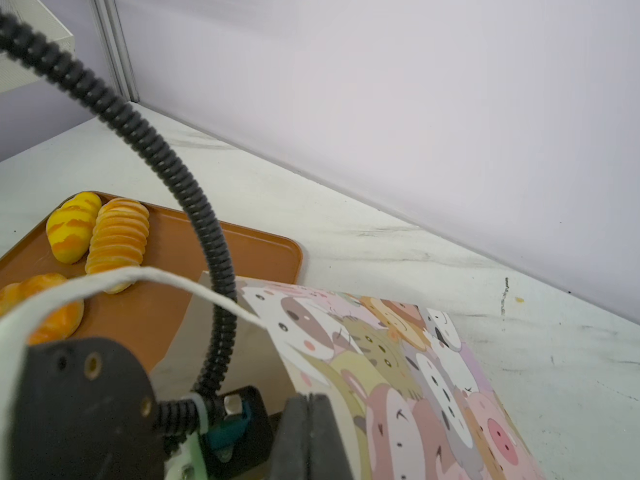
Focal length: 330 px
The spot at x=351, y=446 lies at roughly 0.112 meters from the camera.
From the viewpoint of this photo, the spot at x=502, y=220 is 0.518 meters away.
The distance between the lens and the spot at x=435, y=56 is 0.424 meters.
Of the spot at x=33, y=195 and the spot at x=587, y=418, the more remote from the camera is the spot at x=33, y=195.
